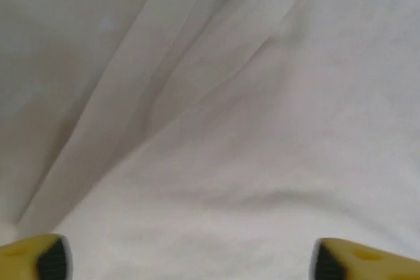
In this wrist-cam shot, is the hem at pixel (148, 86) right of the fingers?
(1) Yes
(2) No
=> 2
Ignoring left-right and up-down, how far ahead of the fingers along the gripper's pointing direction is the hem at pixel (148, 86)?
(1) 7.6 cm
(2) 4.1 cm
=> 1
